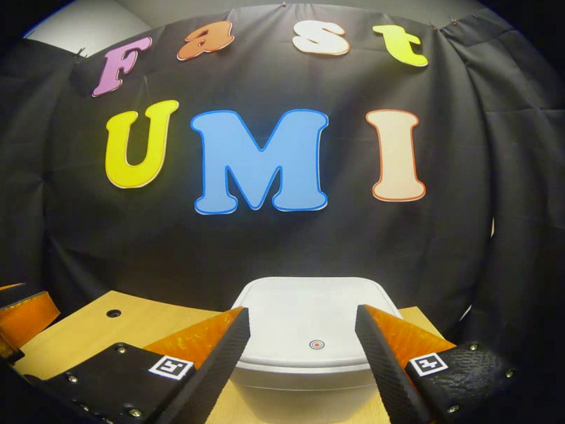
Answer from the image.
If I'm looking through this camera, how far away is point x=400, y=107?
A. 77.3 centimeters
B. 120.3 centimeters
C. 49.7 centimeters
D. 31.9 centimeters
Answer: C. 49.7 centimeters
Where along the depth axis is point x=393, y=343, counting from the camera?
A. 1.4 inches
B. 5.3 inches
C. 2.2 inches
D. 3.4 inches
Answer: D. 3.4 inches
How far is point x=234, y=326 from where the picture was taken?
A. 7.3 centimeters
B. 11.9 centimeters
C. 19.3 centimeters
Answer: B. 11.9 centimeters
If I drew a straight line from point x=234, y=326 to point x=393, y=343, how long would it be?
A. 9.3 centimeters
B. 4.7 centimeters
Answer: A. 9.3 centimeters
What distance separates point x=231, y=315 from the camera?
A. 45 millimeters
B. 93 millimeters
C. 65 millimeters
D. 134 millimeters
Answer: D. 134 millimeters
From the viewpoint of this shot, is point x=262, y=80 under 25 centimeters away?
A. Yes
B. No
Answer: B. No
